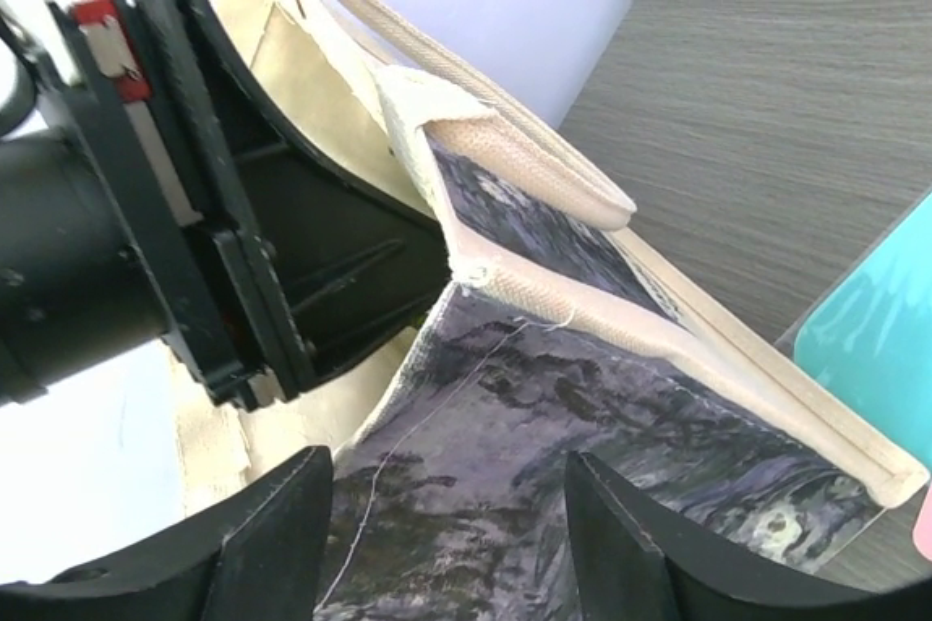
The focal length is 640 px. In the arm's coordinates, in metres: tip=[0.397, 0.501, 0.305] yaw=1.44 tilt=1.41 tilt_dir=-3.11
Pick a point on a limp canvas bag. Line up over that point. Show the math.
Limp canvas bag: pixel (566, 341)
Going straight down, the gripper lands at: (822, 598)
Gap right in the image ≈ 0.028 m (measured parallel to the ground, though from here the point appears left of the landing spot)
Gap up in the image ≈ 0.028 m
Image right, in the arm's axes = (cos(yaw), sin(yaw)) = (cos(1.44), sin(1.44)) = (0.130, 0.991)
Image up, in the arm's axes = (-sin(yaw), cos(yaw)) = (-0.991, 0.130)
Move = gap right × image right + gap up × image up = 0.028 × (0.130, 0.991) + 0.028 × (-0.991, 0.130) = (-0.024, 0.031) m
Target = tip + move = (0.397, 0.501) + (-0.024, 0.031) = (0.373, 0.532) m
Length of the move = √((-0.024)² + 0.031²) = 0.039 m
Lined up before the move (within 0.02 m)? 0.039 ≥ 0.02, so no
